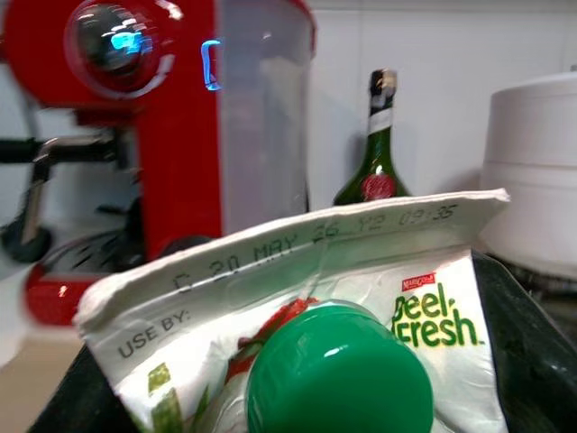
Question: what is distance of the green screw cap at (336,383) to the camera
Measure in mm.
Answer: 56 mm.

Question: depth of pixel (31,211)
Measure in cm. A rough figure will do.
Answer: 32 cm.

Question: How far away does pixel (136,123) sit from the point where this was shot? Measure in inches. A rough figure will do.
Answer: 11 in.

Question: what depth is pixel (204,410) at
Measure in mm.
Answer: 60 mm.

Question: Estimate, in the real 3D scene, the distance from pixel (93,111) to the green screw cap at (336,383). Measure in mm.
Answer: 306 mm.

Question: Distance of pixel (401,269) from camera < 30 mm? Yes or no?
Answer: No.

